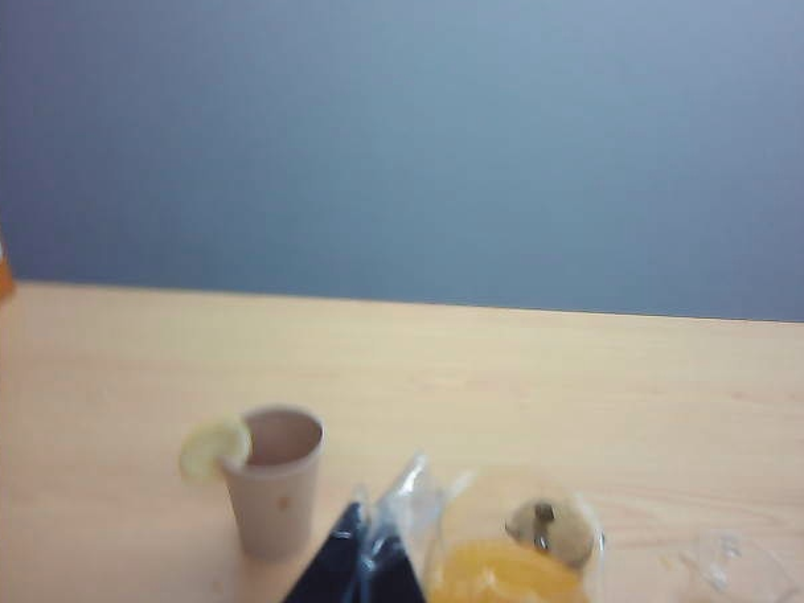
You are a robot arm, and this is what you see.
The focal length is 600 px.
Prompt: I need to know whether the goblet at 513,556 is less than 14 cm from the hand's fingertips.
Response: no

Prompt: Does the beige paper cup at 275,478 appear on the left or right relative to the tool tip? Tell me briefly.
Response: Going by the photo, left.

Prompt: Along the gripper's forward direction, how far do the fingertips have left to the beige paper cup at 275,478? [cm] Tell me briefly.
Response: Close to 22.7 cm.

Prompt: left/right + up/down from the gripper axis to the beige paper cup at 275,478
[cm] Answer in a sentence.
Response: The gripper should go 9.4 cm to the left and 22.9 cm down.

